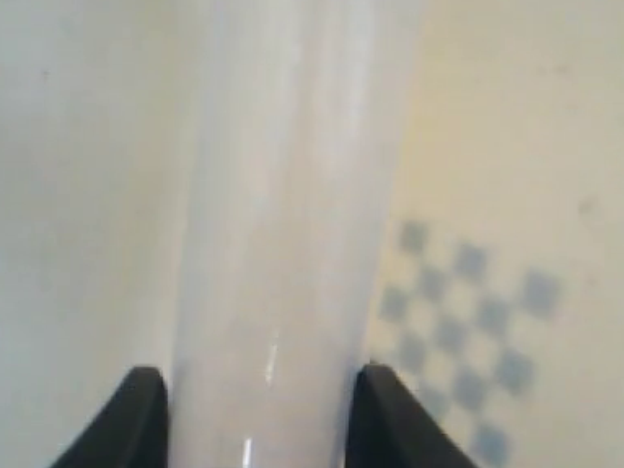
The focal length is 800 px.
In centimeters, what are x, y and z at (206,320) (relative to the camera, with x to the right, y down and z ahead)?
(-2.3, 1.9, 17.2)

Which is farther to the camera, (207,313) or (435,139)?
(435,139)

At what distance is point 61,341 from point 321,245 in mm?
61

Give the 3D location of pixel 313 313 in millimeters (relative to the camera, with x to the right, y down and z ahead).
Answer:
(0, 17, 173)

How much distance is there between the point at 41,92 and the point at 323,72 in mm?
56

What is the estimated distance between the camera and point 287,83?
16.1 cm

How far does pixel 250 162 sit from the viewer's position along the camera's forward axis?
0.540 feet

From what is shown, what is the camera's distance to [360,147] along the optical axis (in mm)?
169

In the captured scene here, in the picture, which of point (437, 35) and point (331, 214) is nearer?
point (331, 214)

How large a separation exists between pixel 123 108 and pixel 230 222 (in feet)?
0.11

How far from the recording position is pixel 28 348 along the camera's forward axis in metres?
0.17

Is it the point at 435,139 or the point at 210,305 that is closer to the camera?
the point at 210,305

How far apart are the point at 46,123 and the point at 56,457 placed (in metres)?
0.08

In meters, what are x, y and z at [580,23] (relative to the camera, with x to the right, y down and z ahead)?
(0.077, -0.060, 0.235)

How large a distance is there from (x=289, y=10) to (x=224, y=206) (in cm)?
4.2

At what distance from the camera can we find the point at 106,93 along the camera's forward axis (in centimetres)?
16.1

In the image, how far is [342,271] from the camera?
17.4cm

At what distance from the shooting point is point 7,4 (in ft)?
0.47

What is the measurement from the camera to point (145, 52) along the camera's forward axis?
0.533 feet

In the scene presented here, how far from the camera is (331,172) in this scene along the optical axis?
16.8 centimetres

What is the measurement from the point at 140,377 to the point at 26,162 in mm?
67
